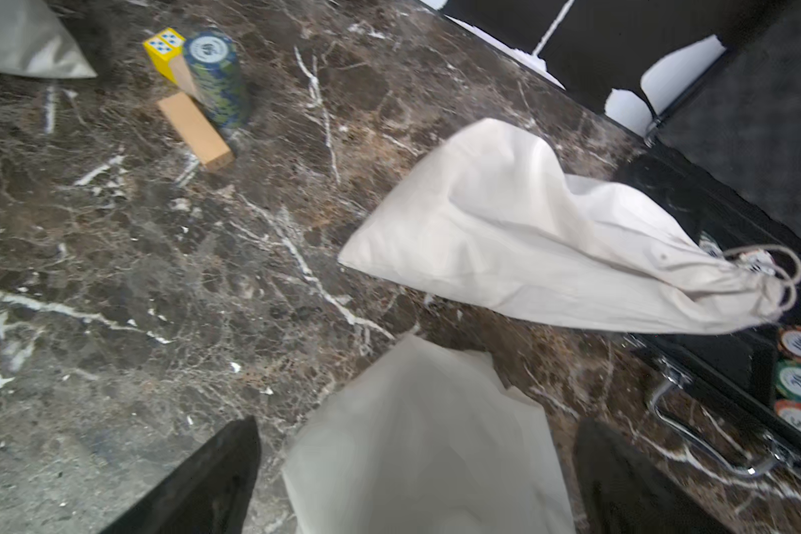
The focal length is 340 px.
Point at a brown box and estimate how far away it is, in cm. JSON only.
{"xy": [177, 107], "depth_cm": 30.2}
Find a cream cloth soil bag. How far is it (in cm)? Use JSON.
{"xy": [505, 235], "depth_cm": 23.2}
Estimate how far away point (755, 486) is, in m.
0.303
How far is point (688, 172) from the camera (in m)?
0.383
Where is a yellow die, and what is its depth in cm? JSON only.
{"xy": [164, 47], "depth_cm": 30.4}
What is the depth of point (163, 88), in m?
0.321
